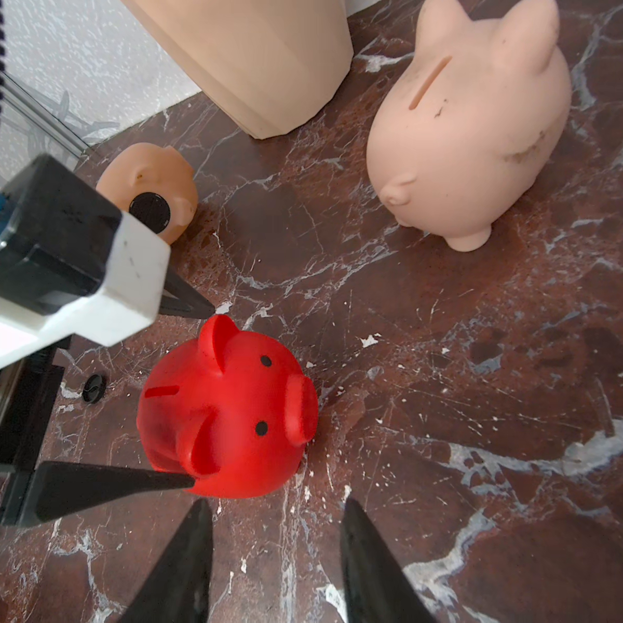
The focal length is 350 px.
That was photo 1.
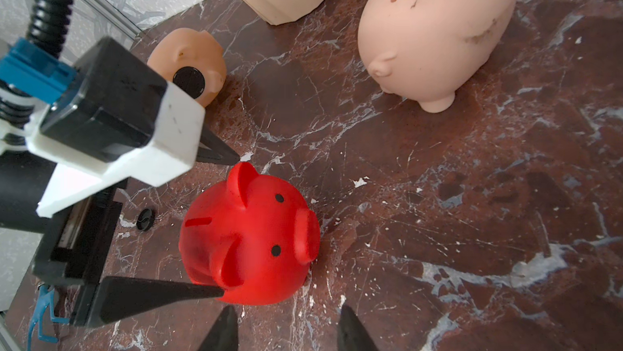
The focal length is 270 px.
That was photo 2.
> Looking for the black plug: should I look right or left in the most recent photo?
left
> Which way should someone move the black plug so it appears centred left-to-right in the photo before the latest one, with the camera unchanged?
right
